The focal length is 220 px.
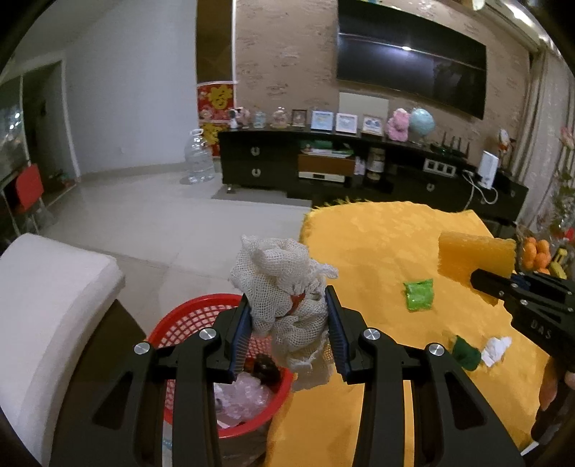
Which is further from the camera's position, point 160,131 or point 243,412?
point 160,131

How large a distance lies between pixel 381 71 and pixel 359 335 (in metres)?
1.639

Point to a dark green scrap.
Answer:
[466,354]

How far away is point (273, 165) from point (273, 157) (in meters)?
0.054

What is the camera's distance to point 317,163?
131.1 cm

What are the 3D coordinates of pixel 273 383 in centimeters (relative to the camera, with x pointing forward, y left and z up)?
(30.2, 2.3, -23.1)

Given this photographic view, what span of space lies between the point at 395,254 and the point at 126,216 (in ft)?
5.430

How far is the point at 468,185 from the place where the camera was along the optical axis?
41.77 inches

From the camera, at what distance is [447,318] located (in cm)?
28.1

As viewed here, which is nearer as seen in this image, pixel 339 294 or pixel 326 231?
pixel 339 294

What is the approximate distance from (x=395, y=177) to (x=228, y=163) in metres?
1.037

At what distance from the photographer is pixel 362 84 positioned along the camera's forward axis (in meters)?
1.252

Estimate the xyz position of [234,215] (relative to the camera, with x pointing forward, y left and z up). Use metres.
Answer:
(1.258, 0.310, 0.136)

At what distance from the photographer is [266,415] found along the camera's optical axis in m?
0.173

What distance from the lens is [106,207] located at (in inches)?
55.68

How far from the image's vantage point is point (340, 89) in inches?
51.59

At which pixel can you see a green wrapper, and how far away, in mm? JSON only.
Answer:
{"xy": [419, 295], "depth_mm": 309}

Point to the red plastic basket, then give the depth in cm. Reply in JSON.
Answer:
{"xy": [187, 323], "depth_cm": 30.5}

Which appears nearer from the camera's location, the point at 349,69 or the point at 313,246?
the point at 313,246

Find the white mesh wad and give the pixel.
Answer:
(284, 287)

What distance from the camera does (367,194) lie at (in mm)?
1324

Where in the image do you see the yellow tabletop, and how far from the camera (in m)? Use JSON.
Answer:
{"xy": [377, 244], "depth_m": 0.434}
